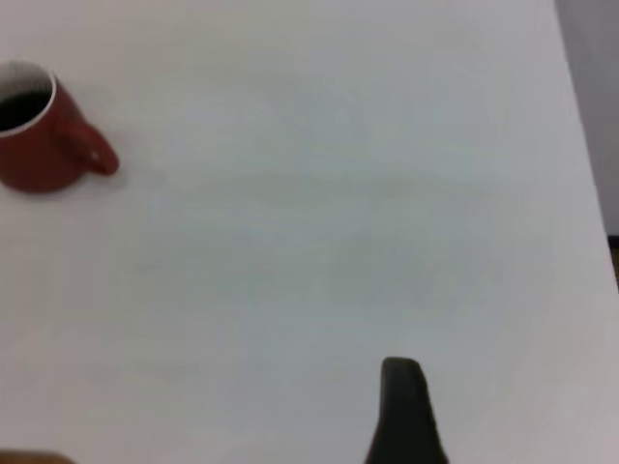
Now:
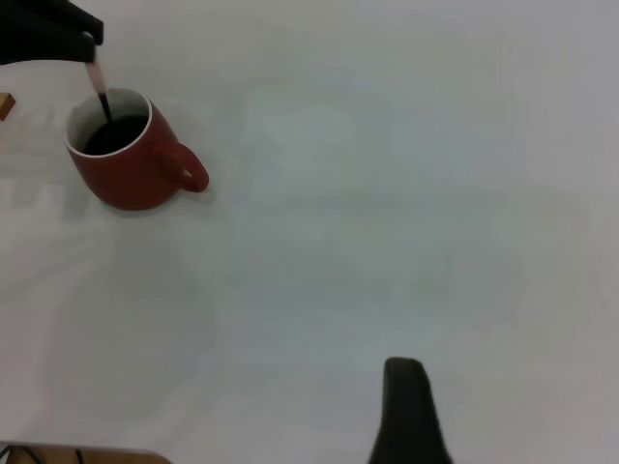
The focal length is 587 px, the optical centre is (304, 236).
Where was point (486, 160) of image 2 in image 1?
[403, 147]
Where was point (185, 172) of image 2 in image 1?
[92, 153]
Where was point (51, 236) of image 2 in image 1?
out of view
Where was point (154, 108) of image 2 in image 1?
[58, 84]
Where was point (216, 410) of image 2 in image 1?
[127, 403]
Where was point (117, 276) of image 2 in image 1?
[19, 265]
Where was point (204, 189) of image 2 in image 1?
[114, 172]
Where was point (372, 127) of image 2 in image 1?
[292, 110]
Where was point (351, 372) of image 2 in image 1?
[269, 359]
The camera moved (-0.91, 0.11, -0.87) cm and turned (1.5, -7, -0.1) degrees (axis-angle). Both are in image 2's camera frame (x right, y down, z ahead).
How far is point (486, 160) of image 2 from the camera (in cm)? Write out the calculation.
Match in image 1: (403, 147)
Lens distortion: small
Corrected for the turn = (403, 147) rotated by (-1.5, 7, 0.1) degrees = (478, 161)
Shift in x = 478 - 486 = -8 px, too small to triangulate
Depth by eye ~ 55.9 cm
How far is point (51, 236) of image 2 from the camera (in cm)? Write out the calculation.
Match in image 1: out of view, so can't triangulate
Depth by eye ~ 56.4 cm
